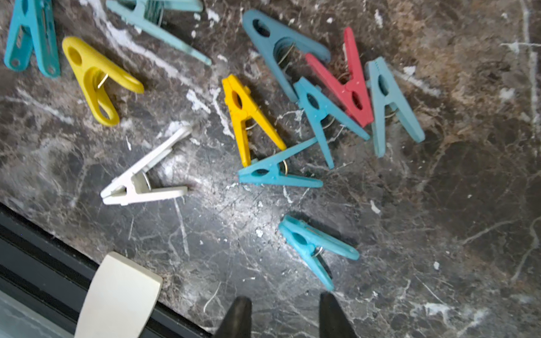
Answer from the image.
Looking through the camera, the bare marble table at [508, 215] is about 158mm away.
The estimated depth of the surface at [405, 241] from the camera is 169mm.
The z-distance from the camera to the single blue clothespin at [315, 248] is 177mm.
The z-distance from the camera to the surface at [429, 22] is 149mm.
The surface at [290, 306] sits 187mm from the camera.
